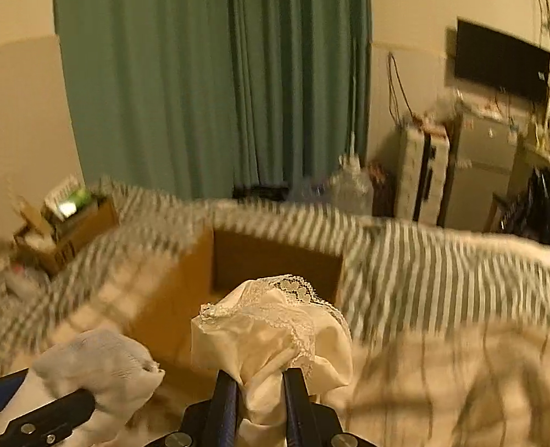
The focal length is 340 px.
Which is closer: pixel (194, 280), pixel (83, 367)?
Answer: Pixel (83, 367)
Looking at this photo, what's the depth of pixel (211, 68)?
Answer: 1.909 m
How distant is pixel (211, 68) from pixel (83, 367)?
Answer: 2.068 m
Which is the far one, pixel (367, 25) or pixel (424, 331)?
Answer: Pixel (367, 25)
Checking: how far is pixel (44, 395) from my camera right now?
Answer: 0.124 m
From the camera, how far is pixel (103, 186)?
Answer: 0.855 m
